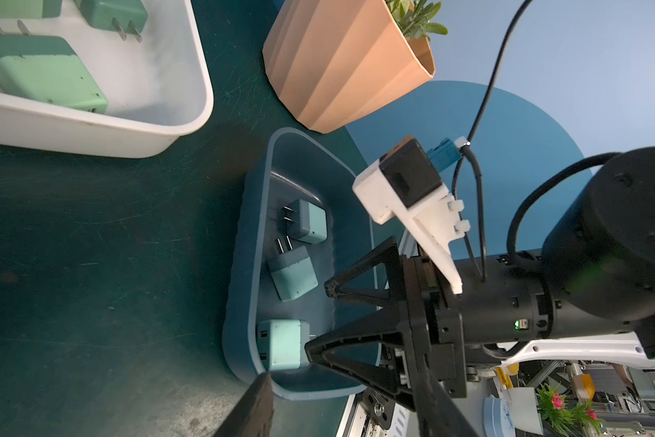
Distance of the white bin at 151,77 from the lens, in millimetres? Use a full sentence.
Looking through the camera, the white bin at 151,77 is about 239 millimetres away.
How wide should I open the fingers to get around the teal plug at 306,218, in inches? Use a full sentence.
The true width of the teal plug at 306,218 is 1.8 inches.
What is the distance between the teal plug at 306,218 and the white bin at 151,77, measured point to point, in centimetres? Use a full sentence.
The real-world distance between the teal plug at 306,218 and the white bin at 151,77 is approximately 19.0 centimetres.
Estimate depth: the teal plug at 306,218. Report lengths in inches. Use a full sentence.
The teal plug at 306,218 has a depth from the camera of 12.3 inches.
